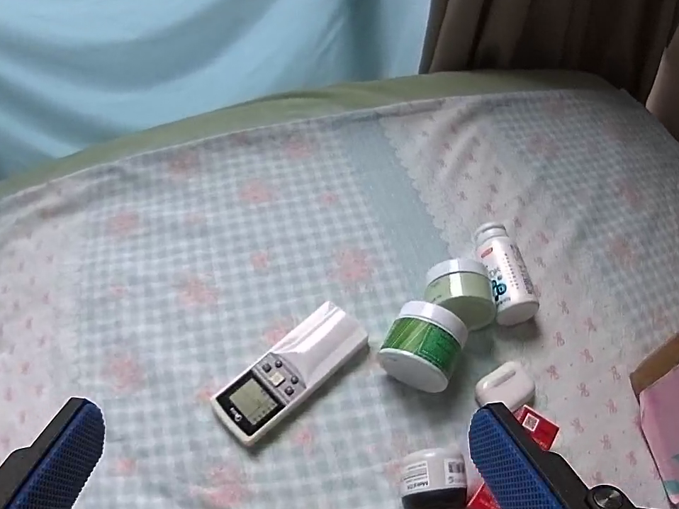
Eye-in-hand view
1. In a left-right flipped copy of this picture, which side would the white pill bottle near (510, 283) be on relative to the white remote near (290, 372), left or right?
left
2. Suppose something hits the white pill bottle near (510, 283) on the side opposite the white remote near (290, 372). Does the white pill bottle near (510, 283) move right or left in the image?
left
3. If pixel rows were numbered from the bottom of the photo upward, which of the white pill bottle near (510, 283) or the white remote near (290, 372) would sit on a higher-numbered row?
the white pill bottle
